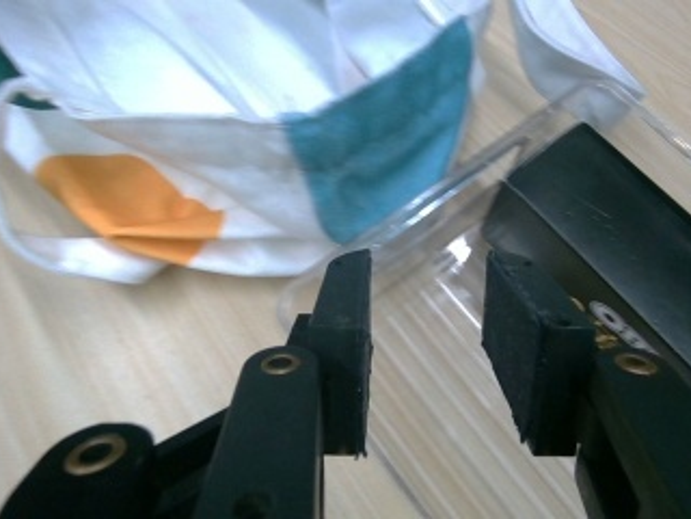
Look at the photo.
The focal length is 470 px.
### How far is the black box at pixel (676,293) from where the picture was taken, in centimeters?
About 16.0 centimeters from the camera.

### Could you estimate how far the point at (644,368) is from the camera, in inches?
The depth is 2.6 inches.

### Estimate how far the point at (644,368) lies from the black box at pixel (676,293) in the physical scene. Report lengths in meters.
Best guess: 0.122 meters.

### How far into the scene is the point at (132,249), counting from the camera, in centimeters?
Somewhere near 21.1 centimeters.

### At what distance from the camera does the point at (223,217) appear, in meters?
I'd say 0.214 meters.

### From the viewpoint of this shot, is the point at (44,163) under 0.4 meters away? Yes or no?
Yes.

